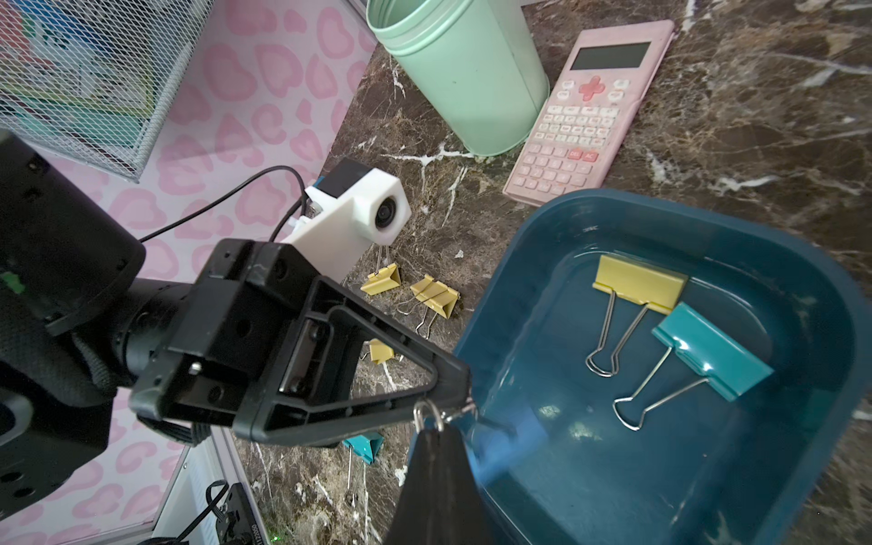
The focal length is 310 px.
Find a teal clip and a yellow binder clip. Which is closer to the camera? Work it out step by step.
Teal clip: pixel (706, 349), depth ≈ 18.3 cm
Yellow binder clip: pixel (646, 284), depth ≈ 21.1 cm
Comparison: 18.3 < 21.1
Answer: teal clip
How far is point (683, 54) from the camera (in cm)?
24.8
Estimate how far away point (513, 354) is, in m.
0.261
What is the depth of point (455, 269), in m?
0.328
